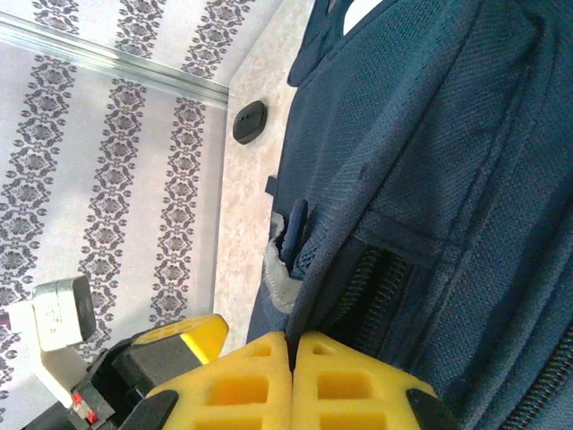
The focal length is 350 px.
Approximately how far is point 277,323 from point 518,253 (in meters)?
0.065

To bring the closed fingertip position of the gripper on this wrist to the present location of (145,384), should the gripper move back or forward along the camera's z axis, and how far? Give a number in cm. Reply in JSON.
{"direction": "forward", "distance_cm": 13.3}

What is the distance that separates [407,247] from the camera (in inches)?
3.49

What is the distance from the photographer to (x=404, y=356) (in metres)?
0.096

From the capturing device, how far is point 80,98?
0.695 metres

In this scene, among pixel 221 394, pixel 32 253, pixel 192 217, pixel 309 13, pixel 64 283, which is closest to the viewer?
pixel 221 394

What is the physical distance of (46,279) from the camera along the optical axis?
60.6 centimetres

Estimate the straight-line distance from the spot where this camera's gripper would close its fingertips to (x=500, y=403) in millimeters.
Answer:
59

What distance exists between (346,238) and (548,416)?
7.2 centimetres

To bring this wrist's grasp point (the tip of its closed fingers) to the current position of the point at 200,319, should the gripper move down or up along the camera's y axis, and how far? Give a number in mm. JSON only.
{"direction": "down", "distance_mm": 41}

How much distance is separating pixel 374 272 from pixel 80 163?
72.6 centimetres

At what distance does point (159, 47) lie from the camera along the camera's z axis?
71.3cm

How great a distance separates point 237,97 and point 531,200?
702mm

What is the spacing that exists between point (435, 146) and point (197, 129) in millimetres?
781

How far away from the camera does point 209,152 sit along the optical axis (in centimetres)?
80.8

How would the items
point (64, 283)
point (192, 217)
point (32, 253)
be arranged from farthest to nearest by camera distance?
point (192, 217), point (32, 253), point (64, 283)

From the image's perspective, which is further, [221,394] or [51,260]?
[51,260]

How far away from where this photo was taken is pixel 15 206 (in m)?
0.606

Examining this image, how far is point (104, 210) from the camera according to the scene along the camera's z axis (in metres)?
0.676

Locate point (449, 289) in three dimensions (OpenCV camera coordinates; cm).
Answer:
(4.3, 1.9, 9.2)

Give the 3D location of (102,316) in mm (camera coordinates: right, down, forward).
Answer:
(-336, 178, 637)

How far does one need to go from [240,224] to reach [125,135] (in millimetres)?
335

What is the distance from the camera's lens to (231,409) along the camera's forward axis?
0.193ft

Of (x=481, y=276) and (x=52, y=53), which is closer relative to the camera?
(x=481, y=276)

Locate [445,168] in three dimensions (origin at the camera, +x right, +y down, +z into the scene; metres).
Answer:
(0.040, -0.013, 0.089)

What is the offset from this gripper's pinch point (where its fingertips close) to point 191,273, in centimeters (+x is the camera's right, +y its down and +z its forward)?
(-19.9, 7.8, 63.7)
